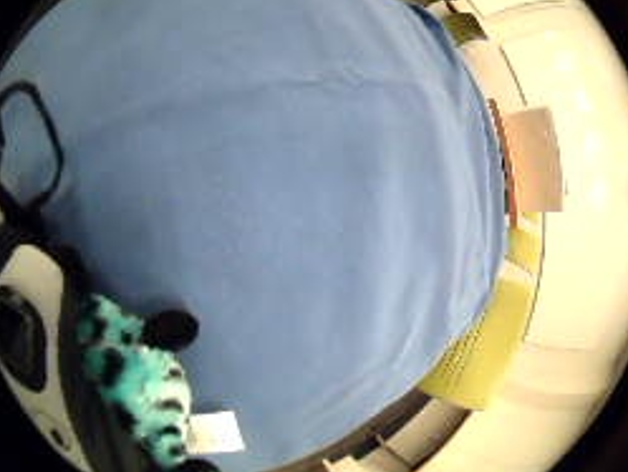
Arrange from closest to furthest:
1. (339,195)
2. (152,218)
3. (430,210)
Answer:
(152,218), (339,195), (430,210)

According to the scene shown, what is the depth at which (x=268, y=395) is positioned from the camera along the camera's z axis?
8.4 centimetres

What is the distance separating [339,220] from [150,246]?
85 mm

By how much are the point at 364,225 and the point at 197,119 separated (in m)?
0.093

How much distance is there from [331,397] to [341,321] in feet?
0.199

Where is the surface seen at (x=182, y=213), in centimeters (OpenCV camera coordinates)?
(-5.0, -0.9, 6.3)

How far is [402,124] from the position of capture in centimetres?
11.0

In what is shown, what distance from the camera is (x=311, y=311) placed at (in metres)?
0.092

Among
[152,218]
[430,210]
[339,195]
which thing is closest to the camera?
[152,218]

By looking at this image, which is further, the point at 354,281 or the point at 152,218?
the point at 354,281

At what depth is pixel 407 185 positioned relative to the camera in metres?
0.114

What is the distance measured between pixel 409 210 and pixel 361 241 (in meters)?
0.044

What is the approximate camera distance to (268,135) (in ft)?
0.245

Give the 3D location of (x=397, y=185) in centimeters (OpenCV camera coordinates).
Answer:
(5.1, -3.1, 11.0)

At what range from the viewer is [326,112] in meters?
0.085

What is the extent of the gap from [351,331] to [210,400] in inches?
3.52

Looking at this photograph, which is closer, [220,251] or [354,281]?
[220,251]

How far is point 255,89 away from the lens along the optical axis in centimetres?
6.9

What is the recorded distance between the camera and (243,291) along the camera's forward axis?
77mm

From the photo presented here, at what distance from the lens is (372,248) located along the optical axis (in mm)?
105

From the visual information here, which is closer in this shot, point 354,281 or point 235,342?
point 235,342

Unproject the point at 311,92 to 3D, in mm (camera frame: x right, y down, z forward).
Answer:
(-1, -72, 81)

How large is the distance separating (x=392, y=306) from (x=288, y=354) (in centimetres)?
7.4
